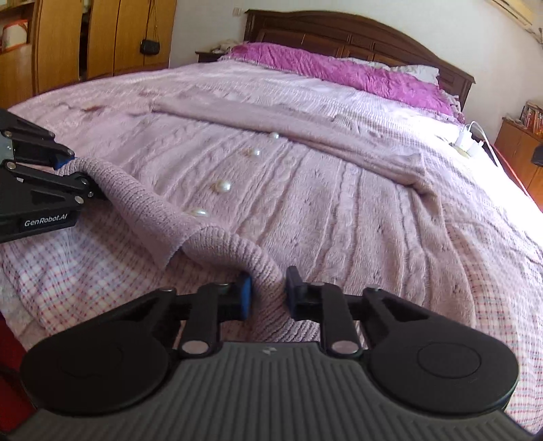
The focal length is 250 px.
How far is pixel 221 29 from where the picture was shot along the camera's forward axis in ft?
6.71

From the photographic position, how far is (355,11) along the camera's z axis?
1.60m

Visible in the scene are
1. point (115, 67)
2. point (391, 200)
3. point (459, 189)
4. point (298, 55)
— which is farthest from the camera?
point (115, 67)

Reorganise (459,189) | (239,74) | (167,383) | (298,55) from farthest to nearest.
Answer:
1. (298,55)
2. (239,74)
3. (459,189)
4. (167,383)

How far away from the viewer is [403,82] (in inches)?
57.82

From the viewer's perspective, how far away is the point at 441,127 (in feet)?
3.45

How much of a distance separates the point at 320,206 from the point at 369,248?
5.9cm

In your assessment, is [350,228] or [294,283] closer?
[294,283]

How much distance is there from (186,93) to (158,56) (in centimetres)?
251.9

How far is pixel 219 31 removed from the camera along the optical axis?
2.07 metres

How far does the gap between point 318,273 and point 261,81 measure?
0.85 meters

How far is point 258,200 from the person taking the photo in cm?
21.7

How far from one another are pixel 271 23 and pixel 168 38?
121.9 centimetres

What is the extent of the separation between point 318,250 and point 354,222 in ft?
0.17

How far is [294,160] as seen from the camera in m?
0.28

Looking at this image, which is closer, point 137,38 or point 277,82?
point 277,82

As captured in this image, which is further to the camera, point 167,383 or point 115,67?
point 115,67

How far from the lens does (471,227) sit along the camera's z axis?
239 mm

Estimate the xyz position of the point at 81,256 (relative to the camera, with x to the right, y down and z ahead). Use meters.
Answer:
(-0.138, 0.031, 0.144)

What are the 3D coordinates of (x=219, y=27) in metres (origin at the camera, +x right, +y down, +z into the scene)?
(-0.535, -1.898, 2.046)

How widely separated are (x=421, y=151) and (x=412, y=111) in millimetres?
1084

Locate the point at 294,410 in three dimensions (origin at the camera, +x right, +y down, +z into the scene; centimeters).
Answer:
(0.5, 4.0, 4.0)

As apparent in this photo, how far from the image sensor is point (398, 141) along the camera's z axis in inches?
19.82
